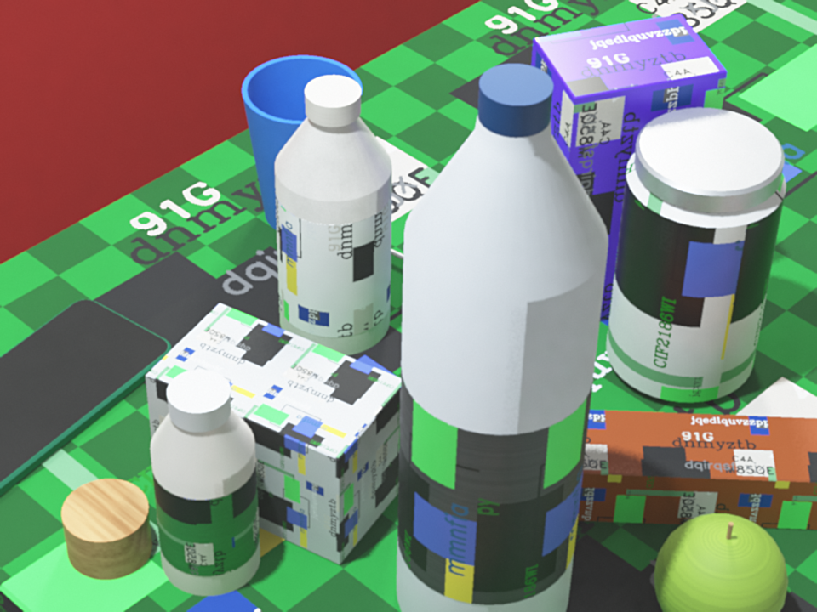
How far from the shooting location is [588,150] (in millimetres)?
1046

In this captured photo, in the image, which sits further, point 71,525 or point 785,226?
point 785,226

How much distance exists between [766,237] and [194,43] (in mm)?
652

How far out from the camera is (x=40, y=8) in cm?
138.9

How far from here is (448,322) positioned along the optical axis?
809 mm

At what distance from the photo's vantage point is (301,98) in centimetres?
118.8

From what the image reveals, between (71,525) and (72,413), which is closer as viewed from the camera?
(71,525)

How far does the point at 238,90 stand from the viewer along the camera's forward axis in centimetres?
159.6

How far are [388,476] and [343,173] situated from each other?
0.542 feet

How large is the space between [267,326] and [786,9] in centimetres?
57.5

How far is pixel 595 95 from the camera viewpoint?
1.022m

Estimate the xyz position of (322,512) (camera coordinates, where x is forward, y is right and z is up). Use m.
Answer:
(0.968, -0.043, -0.105)

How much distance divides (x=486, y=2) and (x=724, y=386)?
17.29 inches

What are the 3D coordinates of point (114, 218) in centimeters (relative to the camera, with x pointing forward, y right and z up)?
(120.1, -18.5, 5.5)

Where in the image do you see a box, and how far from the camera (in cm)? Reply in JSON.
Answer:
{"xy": [299, 426], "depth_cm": 95.3}

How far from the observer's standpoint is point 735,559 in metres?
0.918

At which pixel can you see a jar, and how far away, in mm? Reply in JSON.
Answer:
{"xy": [694, 253], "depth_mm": 1006}

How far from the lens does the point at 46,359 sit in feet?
3.575

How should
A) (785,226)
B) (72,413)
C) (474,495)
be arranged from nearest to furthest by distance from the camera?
(474,495) → (72,413) → (785,226)
